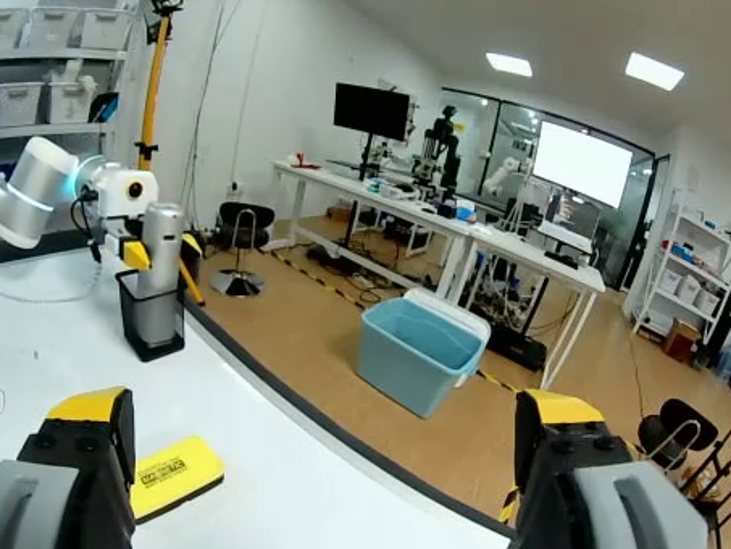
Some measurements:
By my estimate, pixel (196, 178) is eight feet from the camera.
The camera's distance to pixel (421, 360) comes out to four feet.
The range from the camera to pixel (212, 68) is seven feet.
From the viewpoint of this photo, pixel (288, 368) is five feet away.
The depth of pixel (268, 486) is one foot.
Of the pair pixel (278, 328) and pixel (204, 433), the one farther out is pixel (278, 328).
The straight-line distance between pixel (268, 486) and pixel (278, 328) is five feet.
